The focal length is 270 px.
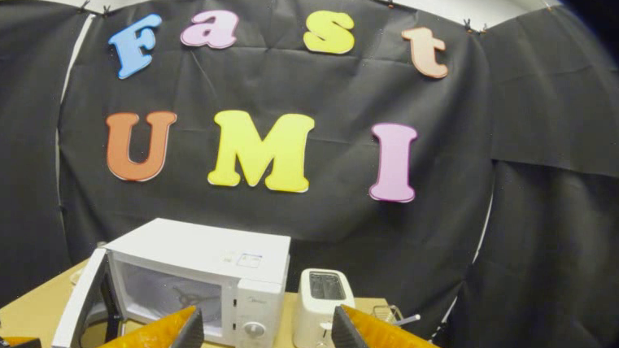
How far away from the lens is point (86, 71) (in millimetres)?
801

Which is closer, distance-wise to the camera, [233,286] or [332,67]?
[233,286]

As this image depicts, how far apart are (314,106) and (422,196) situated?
1.757 ft

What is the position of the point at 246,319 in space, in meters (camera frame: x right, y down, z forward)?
(-0.111, 0.317, 0.416)

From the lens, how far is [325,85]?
0.922 meters

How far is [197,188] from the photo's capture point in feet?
2.889

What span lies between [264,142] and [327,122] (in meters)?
0.240

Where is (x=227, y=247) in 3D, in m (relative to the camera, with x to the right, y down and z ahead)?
(-0.193, 0.198, 0.573)

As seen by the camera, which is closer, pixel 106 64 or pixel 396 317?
pixel 396 317

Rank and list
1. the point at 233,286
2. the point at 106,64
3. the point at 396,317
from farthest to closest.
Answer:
1. the point at 106,64
2. the point at 396,317
3. the point at 233,286

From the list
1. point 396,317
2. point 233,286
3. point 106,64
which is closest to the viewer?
point 233,286

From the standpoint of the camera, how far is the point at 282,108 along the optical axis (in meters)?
0.925

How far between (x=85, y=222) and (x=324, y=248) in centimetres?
105.1

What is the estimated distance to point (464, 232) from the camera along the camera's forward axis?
88.9 cm

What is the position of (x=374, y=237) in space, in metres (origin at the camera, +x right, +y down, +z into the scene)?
(0.245, 0.254, 0.906)

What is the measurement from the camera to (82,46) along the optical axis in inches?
30.63

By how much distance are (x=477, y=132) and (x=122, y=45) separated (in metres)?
1.550

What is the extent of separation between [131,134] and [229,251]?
71.5cm

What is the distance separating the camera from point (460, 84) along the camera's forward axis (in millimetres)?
880

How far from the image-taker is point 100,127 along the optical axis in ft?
2.723

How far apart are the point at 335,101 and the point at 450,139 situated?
465mm

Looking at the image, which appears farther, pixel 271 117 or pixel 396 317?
pixel 271 117

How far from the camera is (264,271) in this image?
483mm
